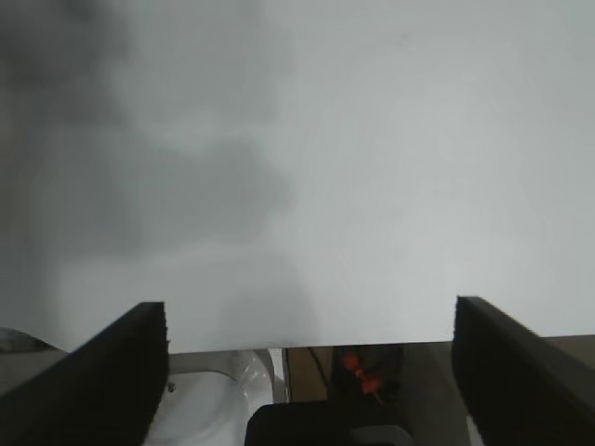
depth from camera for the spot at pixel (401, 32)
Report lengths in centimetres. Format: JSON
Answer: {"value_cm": 32.8}
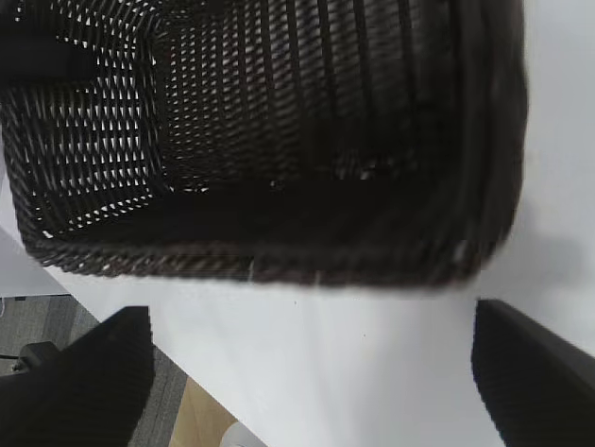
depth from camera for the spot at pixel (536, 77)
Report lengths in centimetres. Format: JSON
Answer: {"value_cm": 23.8}
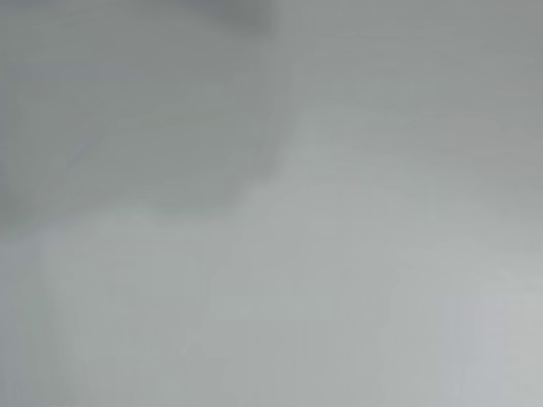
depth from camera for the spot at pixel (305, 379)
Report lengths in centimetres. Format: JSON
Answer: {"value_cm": 26.6}
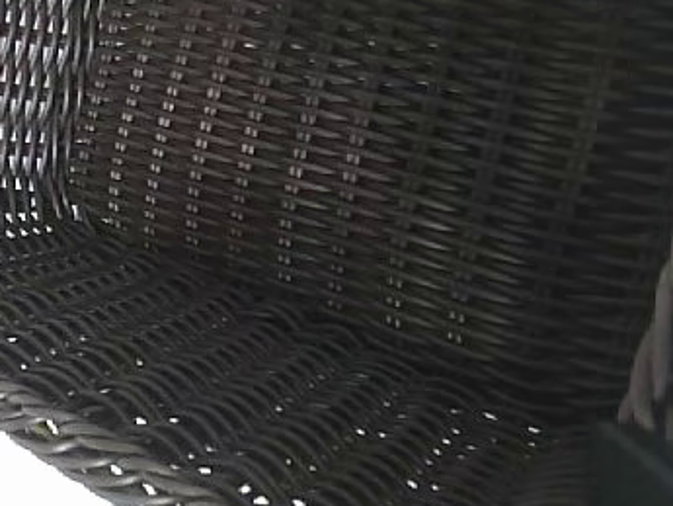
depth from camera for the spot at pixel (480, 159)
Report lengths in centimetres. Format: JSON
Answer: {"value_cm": 29.8}
